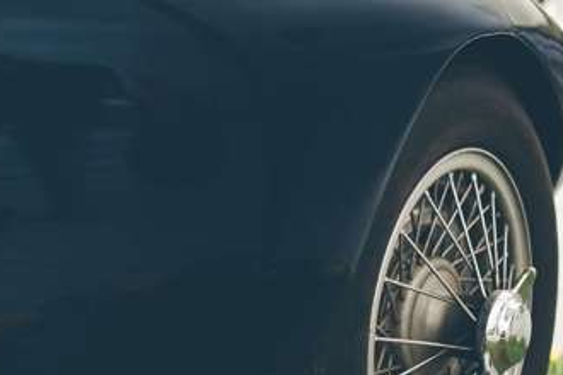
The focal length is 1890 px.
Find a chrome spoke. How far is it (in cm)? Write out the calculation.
Location: (466, 232)
Edge pixels: (451, 174), (485, 297)
Size in pixels = √((485 - 451)² + (297 - 174)²) = 128 px
Real size ≈ 15.6 cm
Distance from the camera = focal length × real size / size in pixels = 1890 × 15.6 / 128 = 230.3 cm
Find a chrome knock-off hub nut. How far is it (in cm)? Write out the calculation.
Location: (507, 324)
Edge pixels: (495, 370), (526, 270)
Size in pixels = √((526 - 495)² + (370 - 270)²) = 105 px
Real size ≈ 12.7 cm
Distance from the camera = focal length × real size / size in pixels = 1890 × 12.7 / 105 = 228.6 cm
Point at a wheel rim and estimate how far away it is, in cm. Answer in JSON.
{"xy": [449, 323], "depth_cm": 228.0}
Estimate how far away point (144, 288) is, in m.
1.746
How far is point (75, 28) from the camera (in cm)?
168.3
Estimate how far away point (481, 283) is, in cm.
232.7
